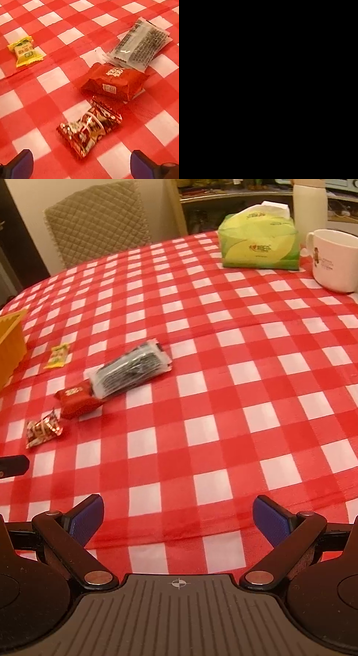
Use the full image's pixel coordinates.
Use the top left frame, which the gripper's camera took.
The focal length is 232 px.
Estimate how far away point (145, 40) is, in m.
0.244
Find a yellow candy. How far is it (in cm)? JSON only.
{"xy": [25, 51], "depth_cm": 26.2}
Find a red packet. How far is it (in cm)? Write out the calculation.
Position in the image: (114, 82)
Endpoints: (110, 99), (116, 67)
Size in pixels = √((116 - 110)² + (99 - 67)²) = 33 px
True size ≈ 3.1 cm
Depth = focal length · true size / size in pixels = 232 · 3.1 / 33 = 21.8 cm
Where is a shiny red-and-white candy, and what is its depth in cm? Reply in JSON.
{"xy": [89, 128], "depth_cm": 19.3}
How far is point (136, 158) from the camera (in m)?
0.128
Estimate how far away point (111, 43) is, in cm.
27.0
